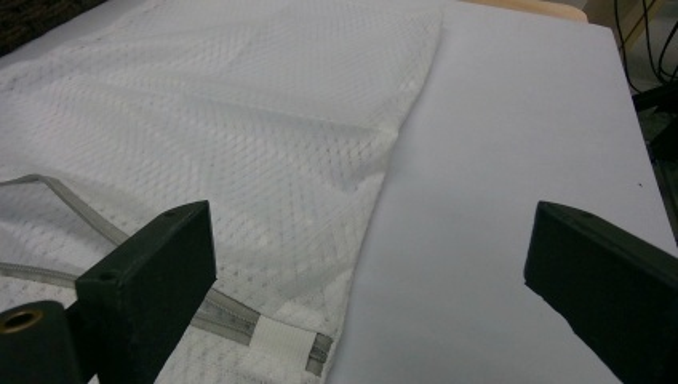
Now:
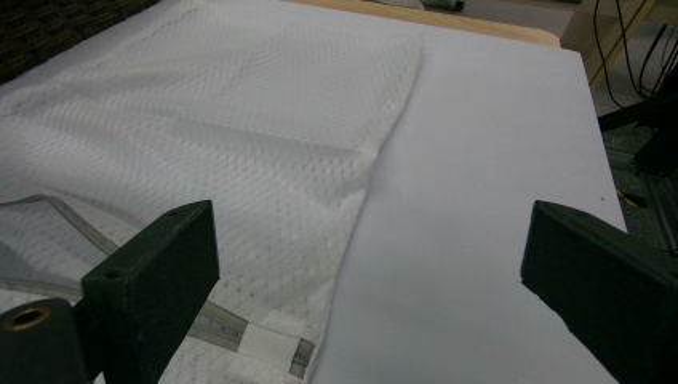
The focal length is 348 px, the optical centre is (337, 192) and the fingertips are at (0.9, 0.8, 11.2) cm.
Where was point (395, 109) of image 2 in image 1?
[415, 87]
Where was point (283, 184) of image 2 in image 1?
[296, 166]
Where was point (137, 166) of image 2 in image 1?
[140, 145]
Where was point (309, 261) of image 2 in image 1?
[325, 249]
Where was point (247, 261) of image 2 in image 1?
[258, 248]
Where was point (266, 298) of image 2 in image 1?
[279, 288]
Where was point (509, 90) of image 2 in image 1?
[535, 68]
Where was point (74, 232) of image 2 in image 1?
[73, 215]
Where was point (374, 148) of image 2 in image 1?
[394, 127]
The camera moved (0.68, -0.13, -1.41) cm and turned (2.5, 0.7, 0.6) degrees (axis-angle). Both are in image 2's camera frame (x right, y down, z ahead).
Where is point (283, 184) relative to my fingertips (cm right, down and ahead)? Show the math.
Match in image 1: (296, 166)
Lens distortion: small
With the camera's turn undone = (296, 166) rotated by (-2.5, -0.7, -0.6) degrees = (292, 182)
Parallax in x = 292 - 283 = 9 px, too small to triangulate
Depth by eye ≈ 21.1 cm
Right of the camera = (x - centre x) × depth / focal length = (283 - 337) × 21.1 / 348 = -3.3 cm
Down from the camera = (y - centre y) × depth / focal length = (184 - 192) × 21.1 / 348 = -0.5 cm
From the fingertips = (right, down, depth) - fingertips = (-3.3, -0.5, 21.1) - (0.9, 0.8, 11.2) = (-4.2, -1.3, 9.9) cm
Would closing now pinch that exact spot? no
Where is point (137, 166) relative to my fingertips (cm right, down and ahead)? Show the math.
Match in image 1: (140, 145)
Lens distortion: small
With the camera's turn undone = (140, 145) rotated by (-2.5, -0.7, -0.6) degrees = (135, 162)
Parallax in y = 162 - 166 = -4 px, too small to triangulate
Depth by eye ≈ 21.9 cm
Right of the camera = (x - centre x) × depth / focal length = (137 - 337) × 21.9 / 348 = -12.6 cm
Down from the camera = (y - centre y) × depth / focal length = (166 - 192) × 21.9 / 348 = -1.6 cm
From the fingertips = (right, down, depth) - fingertips = (-12.6, -1.6, 21.9) - (0.9, 0.8, 11.2) = (-13.5, -2.4, 10.7) cm
Would closing now pinch that exact spot? no
